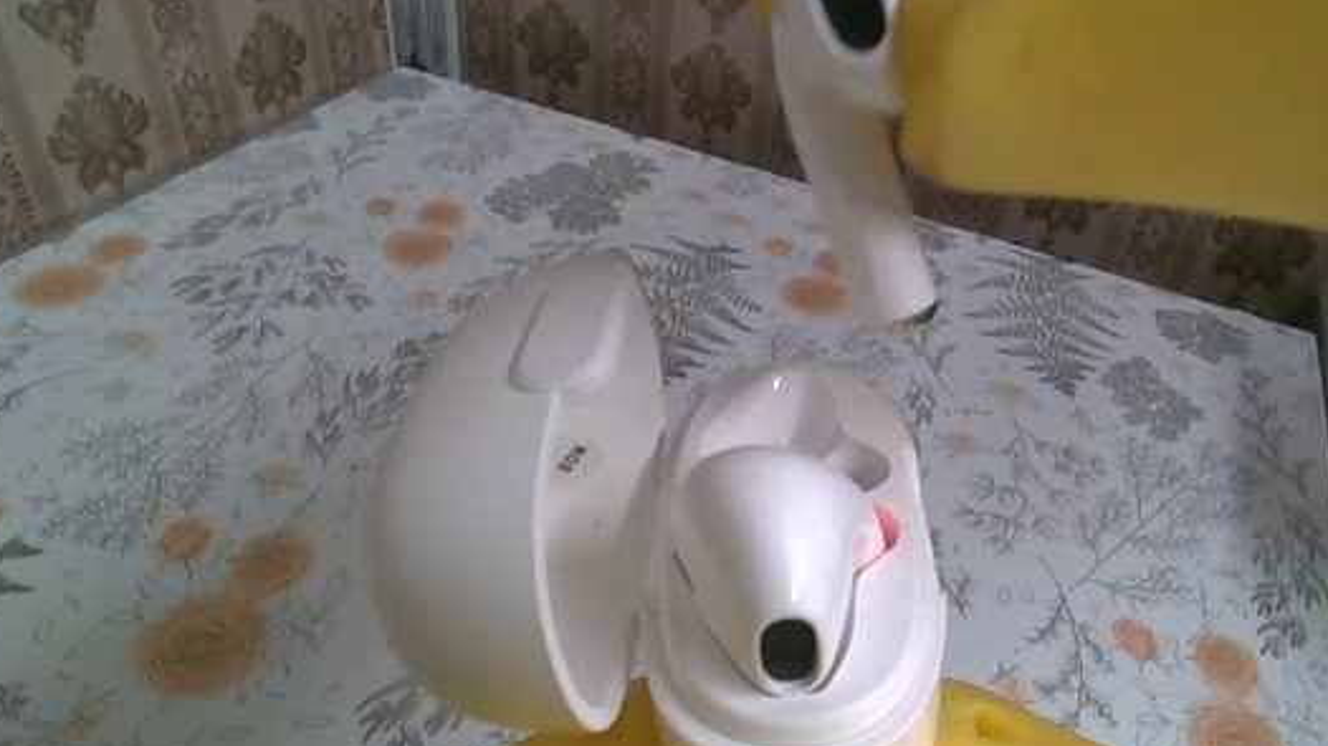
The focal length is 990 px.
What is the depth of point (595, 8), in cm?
77.1
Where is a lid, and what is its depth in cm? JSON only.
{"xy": [514, 496], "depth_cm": 5.6}
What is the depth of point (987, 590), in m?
0.436
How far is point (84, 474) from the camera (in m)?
0.421
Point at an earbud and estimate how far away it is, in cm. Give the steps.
Location: (775, 534)
Edges: (725, 650), (806, 457)
Size in pixels = √((806 − 725)² + (650 − 457)²) = 209 px
Physical size ≈ 1.3 cm
Distance from the camera = focal length × physical size ÷ size in pixels = 990 × 1.3 ÷ 209 = 6.2 cm
